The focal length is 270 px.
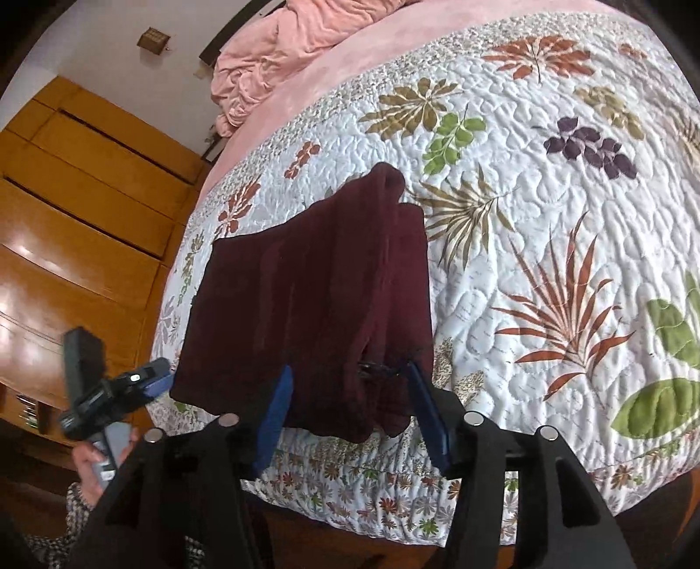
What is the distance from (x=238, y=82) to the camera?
884 mm

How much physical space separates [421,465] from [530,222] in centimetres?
17.6

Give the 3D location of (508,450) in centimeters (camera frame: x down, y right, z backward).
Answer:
(4.7, 4.8, -6.2)

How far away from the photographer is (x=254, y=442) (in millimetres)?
68

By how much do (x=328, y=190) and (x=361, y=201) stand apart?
0.150m

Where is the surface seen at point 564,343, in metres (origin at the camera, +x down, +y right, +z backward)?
(0.026, 0.123, -0.116)

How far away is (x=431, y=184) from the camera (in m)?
0.214

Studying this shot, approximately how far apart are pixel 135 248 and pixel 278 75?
1.466 m

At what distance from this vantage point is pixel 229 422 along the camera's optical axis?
73mm

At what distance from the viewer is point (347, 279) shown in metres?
0.159

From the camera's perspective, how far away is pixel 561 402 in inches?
4.13

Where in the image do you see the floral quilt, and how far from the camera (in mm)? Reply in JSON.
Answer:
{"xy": [547, 271], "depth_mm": 135}

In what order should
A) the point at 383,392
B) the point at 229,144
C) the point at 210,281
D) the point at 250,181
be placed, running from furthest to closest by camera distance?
1. the point at 229,144
2. the point at 250,181
3. the point at 210,281
4. the point at 383,392

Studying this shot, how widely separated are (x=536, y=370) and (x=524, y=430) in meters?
0.035

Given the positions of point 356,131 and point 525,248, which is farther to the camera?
point 356,131

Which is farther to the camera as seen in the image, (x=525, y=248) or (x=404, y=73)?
(x=404, y=73)

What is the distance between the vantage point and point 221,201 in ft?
1.925

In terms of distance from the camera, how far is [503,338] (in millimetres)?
142
